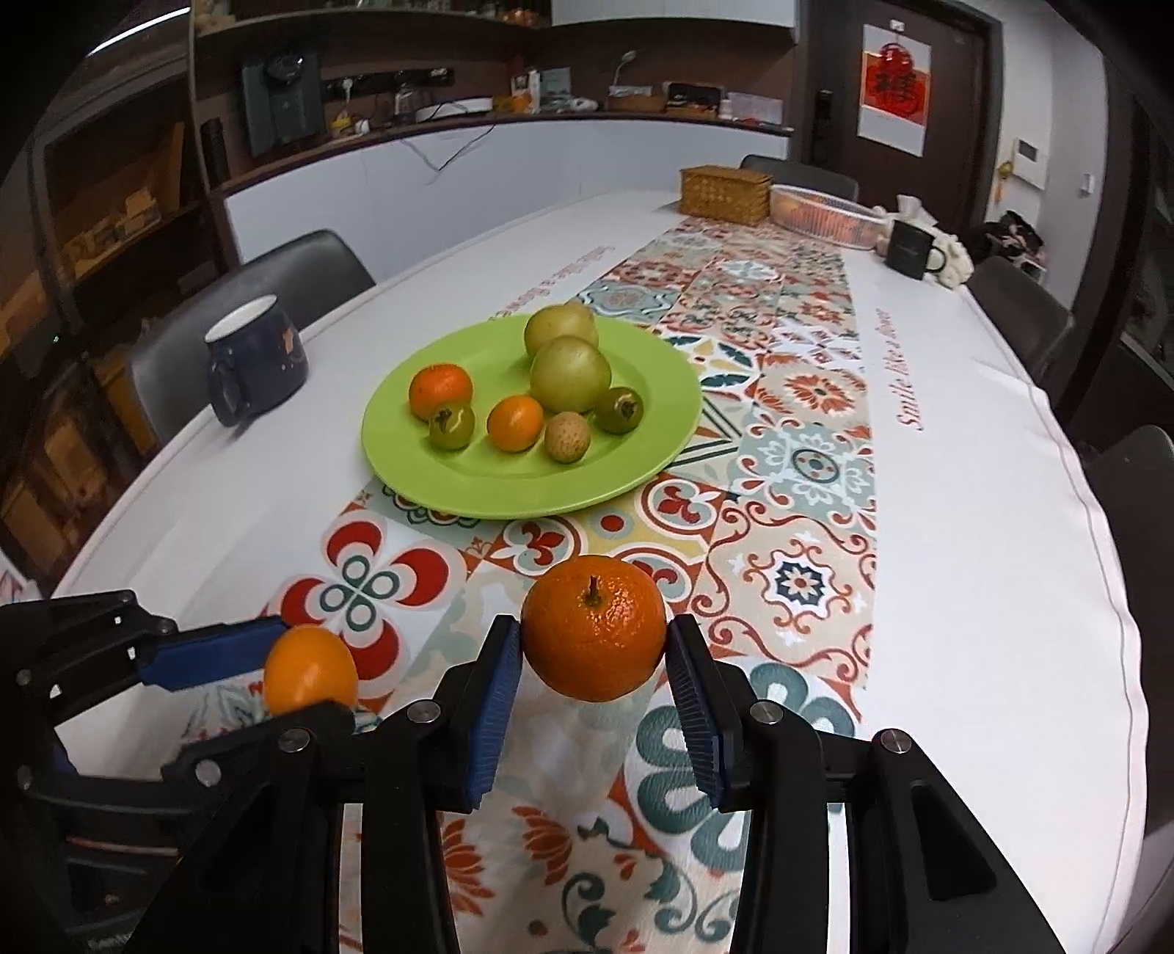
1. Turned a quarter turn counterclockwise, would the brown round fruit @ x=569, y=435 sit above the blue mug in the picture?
yes
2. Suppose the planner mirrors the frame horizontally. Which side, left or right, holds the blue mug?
right
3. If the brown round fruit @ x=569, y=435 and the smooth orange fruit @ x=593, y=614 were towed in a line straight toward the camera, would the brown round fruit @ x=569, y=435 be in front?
no
